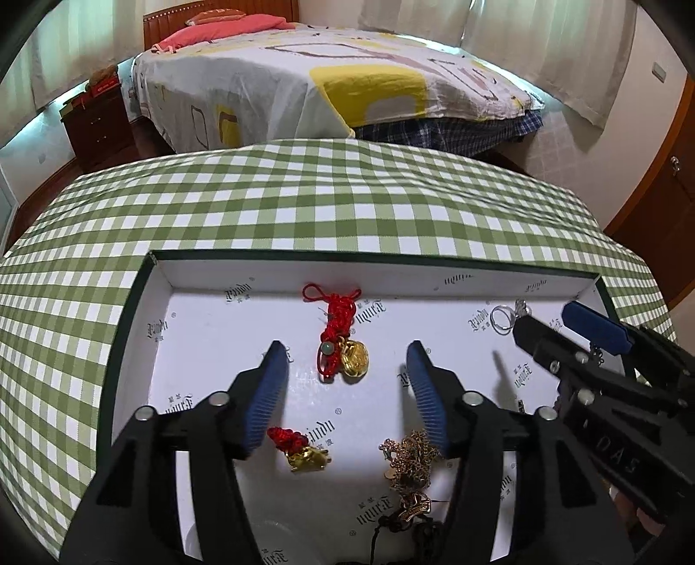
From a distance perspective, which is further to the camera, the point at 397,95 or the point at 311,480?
the point at 397,95

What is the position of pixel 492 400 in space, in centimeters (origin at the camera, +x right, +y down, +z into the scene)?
(8.3, 6.8, 12.7)

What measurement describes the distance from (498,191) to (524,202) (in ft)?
0.15

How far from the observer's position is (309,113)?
264 millimetres

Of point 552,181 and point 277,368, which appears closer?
point 277,368

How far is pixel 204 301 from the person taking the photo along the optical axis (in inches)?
5.56

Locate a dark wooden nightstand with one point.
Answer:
(98, 126)

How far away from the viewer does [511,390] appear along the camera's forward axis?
0.13 metres

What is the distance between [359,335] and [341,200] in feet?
0.34

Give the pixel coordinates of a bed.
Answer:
(347, 87)

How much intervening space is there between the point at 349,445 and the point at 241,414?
64mm

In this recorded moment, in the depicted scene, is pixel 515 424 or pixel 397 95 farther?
pixel 397 95

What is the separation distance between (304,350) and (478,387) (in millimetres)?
100

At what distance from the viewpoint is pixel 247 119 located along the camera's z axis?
345mm

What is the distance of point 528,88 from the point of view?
34.88 inches

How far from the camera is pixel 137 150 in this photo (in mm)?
1143

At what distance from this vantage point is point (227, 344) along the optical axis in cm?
13.0

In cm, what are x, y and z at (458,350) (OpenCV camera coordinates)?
(6.4, 4.0, 14.3)

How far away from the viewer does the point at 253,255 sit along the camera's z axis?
12.8 cm

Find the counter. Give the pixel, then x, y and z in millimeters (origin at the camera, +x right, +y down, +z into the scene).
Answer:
[329,200], at (-13, -61, 195)
